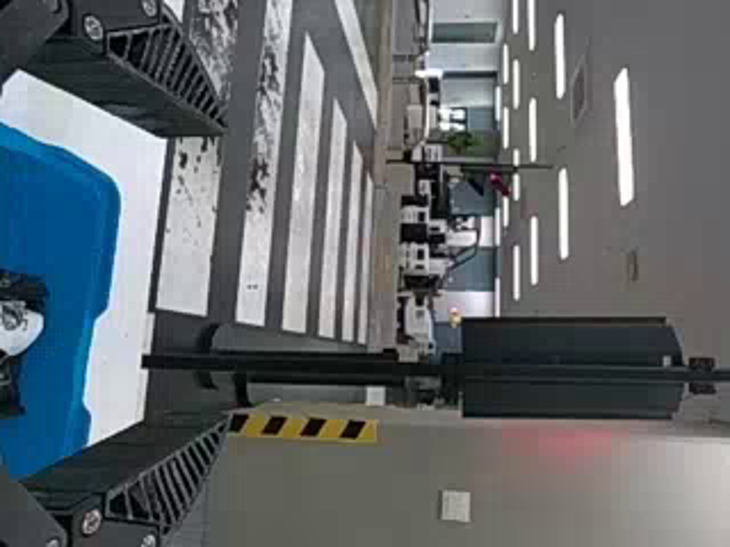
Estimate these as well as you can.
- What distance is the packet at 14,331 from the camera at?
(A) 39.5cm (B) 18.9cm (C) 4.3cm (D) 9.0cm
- (A) 39.5cm
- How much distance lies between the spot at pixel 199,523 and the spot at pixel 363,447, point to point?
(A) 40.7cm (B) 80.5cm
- (B) 80.5cm
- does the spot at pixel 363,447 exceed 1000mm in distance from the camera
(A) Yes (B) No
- (A) Yes
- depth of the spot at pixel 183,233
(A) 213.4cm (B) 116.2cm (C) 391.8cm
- (A) 213.4cm
